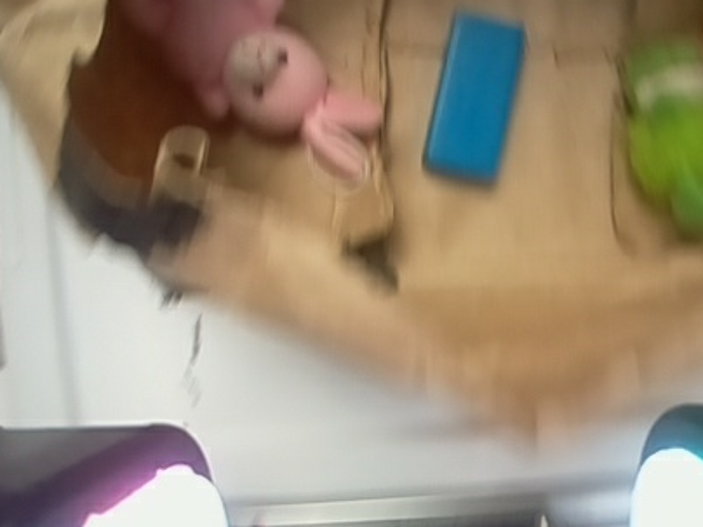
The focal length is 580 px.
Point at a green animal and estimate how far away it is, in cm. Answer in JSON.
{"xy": [686, 155], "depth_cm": 21.2}
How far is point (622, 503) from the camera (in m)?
0.257
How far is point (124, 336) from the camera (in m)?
0.255
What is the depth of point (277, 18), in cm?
22.6
